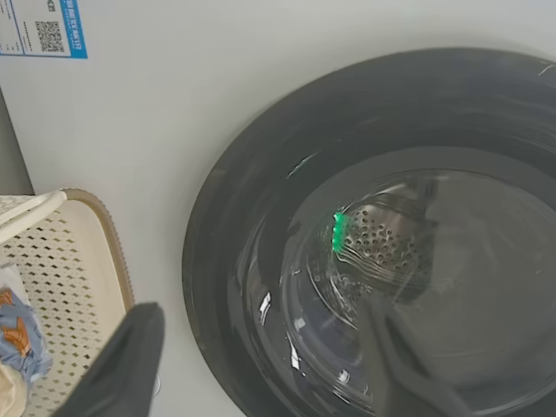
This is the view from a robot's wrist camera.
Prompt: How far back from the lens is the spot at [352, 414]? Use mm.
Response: Roughly 536 mm from the viewpoint.

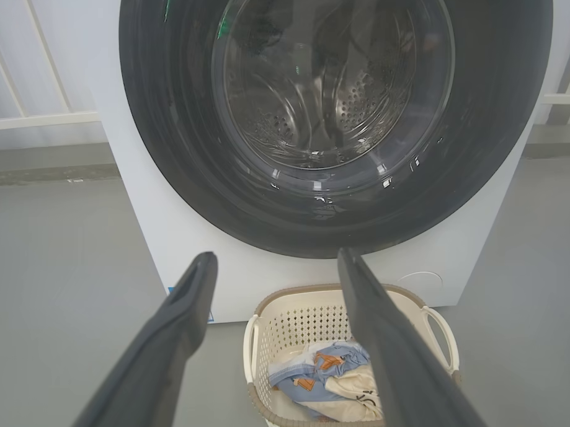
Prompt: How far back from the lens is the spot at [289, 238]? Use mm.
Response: Roughly 461 mm from the viewpoint.

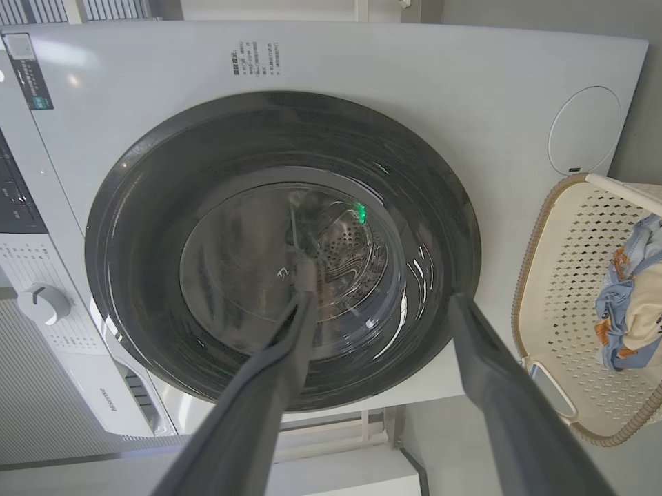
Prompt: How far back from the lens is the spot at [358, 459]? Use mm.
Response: Roughly 1638 mm from the viewpoint.

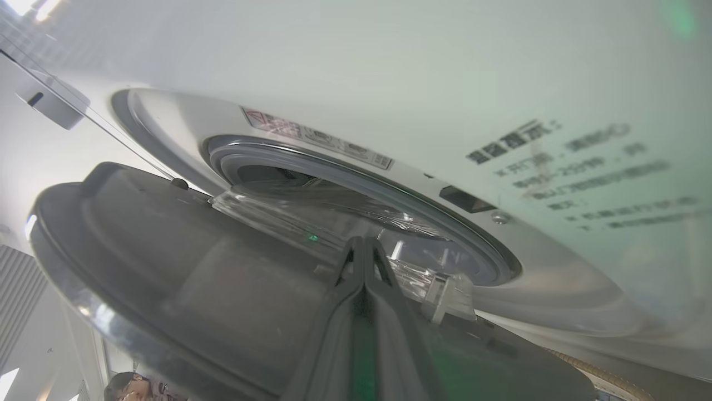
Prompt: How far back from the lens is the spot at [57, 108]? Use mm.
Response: Roughly 237 mm from the viewpoint.

